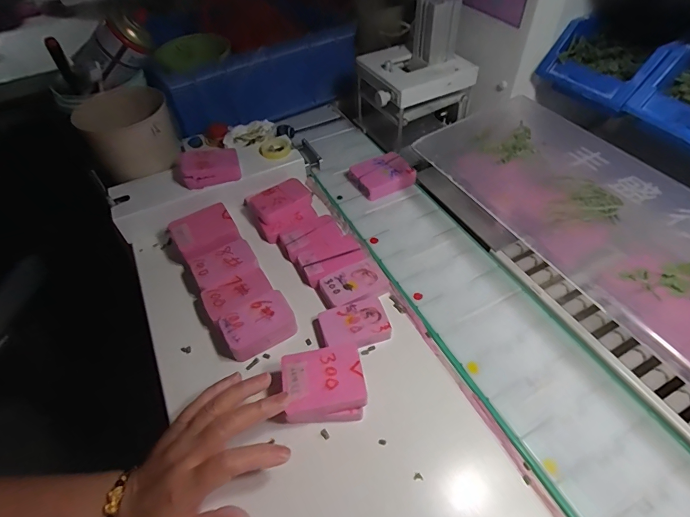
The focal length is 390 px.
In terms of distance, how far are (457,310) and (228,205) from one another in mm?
333

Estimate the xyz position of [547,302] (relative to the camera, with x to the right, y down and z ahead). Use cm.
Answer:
(22.0, 4.7, 42.8)

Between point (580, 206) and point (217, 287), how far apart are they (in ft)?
1.235

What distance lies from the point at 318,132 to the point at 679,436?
59.3 cm

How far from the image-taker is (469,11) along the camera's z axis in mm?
525

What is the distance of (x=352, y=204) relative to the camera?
0.537 m

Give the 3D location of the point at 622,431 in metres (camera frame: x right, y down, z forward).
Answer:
(0.237, 0.148, 0.336)

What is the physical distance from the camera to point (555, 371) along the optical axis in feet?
1.216

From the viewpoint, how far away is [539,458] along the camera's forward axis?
12.88 inches

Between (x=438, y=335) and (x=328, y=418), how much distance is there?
138 millimetres

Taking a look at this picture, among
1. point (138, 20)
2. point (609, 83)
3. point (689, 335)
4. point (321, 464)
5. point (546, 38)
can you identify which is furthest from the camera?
point (138, 20)

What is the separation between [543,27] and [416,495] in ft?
1.750

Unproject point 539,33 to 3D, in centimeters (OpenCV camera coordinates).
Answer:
(24.0, -27.7, 48.5)

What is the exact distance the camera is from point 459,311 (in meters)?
0.418

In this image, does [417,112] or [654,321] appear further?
[417,112]

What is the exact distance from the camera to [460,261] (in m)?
0.462

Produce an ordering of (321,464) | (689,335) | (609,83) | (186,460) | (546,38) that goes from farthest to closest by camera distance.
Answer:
(546,38) → (609,83) → (689,335) → (321,464) → (186,460)

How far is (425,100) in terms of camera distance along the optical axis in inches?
21.47

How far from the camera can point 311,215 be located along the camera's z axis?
51.3 centimetres

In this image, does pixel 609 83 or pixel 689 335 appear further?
pixel 609 83

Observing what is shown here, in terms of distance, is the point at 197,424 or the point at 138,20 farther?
the point at 138,20

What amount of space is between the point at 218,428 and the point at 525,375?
276mm

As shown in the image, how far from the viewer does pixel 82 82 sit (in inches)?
21.64
